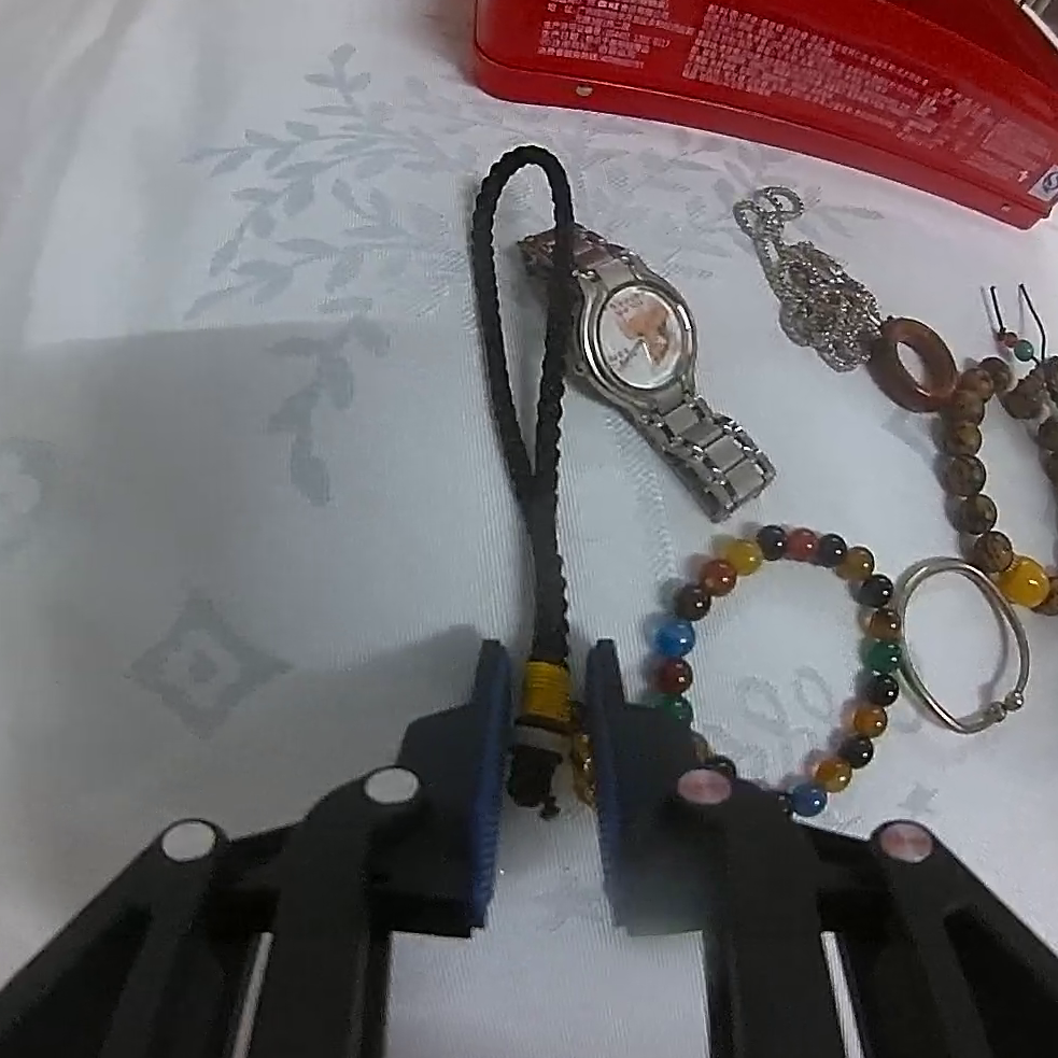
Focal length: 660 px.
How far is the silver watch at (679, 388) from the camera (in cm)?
14.6
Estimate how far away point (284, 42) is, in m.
0.172
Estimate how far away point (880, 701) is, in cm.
13.3
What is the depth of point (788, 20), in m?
0.143
